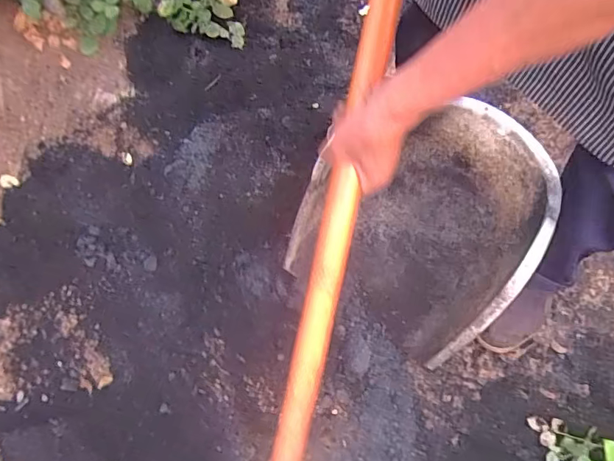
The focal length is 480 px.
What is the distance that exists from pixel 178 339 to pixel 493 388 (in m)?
0.546

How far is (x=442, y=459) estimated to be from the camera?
749mm

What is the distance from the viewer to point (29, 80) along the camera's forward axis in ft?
2.904

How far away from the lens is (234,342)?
816 mm

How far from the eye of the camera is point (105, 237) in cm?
86.9

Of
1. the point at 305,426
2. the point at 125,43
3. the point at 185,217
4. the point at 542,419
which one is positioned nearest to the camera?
the point at 305,426

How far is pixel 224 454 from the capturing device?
2.487ft

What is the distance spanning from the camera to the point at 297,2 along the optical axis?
1.079m

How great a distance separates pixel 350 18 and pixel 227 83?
32.8 cm

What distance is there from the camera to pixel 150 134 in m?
0.918

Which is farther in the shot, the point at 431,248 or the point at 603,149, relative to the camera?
the point at 431,248

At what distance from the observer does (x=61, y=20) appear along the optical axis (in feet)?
3.020

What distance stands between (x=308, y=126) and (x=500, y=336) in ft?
1.765

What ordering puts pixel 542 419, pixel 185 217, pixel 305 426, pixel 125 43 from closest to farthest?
pixel 305 426 < pixel 542 419 < pixel 185 217 < pixel 125 43

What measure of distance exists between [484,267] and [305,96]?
50.1 centimetres

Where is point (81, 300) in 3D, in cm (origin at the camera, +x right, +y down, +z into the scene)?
(-39.2, 12.1, 82.6)

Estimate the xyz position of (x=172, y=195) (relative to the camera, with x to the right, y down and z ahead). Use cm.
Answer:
(-24.6, -6.4, 87.1)

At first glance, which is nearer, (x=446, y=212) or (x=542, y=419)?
(x=542, y=419)

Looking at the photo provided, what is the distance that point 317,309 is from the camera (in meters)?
0.504

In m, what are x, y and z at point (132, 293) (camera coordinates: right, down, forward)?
(-0.312, 0.113, 0.851)

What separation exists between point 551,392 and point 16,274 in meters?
0.922

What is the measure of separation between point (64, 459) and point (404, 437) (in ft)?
1.753

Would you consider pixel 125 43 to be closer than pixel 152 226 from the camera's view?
No
